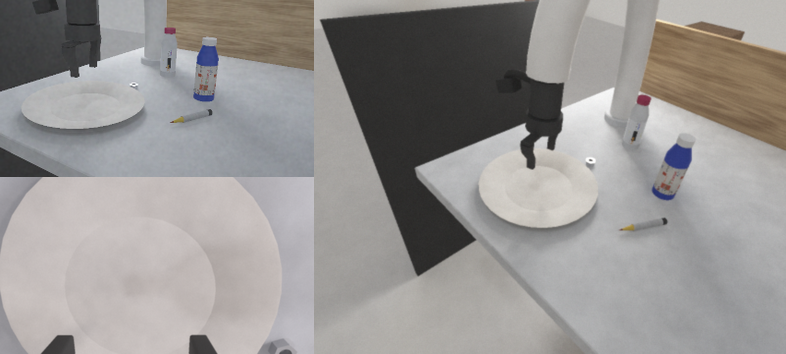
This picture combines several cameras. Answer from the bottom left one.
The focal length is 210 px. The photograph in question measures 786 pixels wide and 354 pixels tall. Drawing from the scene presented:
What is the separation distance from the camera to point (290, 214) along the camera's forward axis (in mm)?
174

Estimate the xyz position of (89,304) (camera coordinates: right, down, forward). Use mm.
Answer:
(-63, 36, 191)

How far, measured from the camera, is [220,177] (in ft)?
0.50

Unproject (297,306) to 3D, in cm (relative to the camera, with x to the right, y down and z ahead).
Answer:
(12.9, 3.8, 19.6)

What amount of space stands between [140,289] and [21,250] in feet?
0.34

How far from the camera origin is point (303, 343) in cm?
20.7

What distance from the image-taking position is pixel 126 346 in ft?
0.67

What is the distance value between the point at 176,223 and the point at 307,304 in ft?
0.47

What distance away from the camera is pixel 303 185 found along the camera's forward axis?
6.61 inches

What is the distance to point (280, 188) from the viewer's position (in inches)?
6.63

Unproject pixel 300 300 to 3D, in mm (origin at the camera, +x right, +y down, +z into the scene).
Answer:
(131, 31, 195)

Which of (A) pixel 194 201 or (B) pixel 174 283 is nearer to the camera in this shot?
(A) pixel 194 201

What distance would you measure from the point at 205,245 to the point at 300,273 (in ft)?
0.29

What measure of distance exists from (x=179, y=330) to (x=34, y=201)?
16.3cm

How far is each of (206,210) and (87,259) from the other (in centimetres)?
10.6

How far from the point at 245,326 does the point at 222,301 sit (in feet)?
0.10

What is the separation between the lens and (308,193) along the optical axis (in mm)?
169

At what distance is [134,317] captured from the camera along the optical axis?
7.67 inches

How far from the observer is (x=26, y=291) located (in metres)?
0.18
